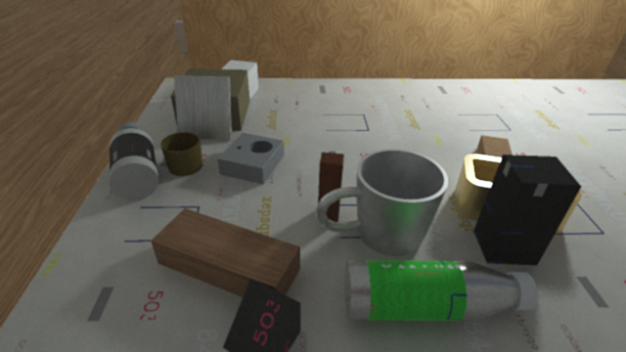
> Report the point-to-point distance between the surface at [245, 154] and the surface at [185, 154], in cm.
Approximately 7.0 cm
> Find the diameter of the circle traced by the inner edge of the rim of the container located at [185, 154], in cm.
Approximately 4.4 cm
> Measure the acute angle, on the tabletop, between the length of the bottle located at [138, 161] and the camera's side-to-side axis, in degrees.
Approximately 67°
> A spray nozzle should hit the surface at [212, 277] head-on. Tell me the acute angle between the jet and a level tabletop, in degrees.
Approximately 0°
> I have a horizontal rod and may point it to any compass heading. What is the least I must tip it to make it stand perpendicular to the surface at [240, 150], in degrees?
Approximately 89°
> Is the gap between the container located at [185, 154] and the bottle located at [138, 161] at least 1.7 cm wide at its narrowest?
No
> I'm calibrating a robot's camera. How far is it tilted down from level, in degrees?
Approximately 37°
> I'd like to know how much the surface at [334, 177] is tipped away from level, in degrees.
Approximately 90°
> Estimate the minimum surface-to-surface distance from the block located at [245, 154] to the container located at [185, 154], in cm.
Approximately 2.6 cm
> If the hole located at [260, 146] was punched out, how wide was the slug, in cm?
Approximately 3.0 cm
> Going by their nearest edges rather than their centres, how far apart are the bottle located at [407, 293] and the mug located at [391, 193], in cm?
Approximately 3.0 cm
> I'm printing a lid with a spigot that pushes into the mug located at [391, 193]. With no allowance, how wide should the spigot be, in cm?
Approximately 7.7 cm
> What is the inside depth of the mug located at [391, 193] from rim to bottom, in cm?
Approximately 7.1 cm
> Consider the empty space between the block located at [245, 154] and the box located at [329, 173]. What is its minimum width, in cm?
Approximately 7.8 cm
